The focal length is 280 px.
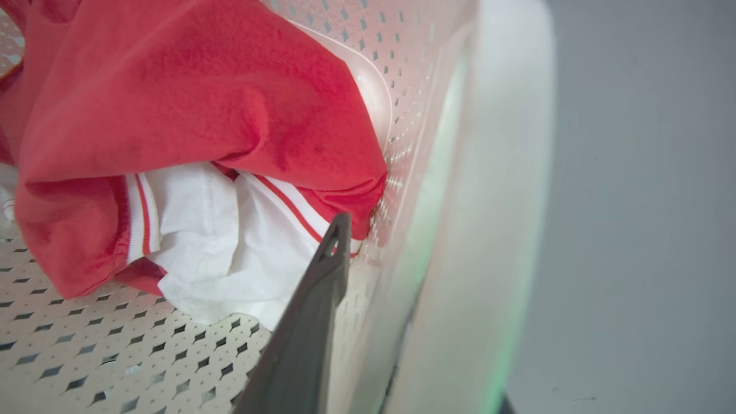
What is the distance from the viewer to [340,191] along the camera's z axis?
7.01 inches
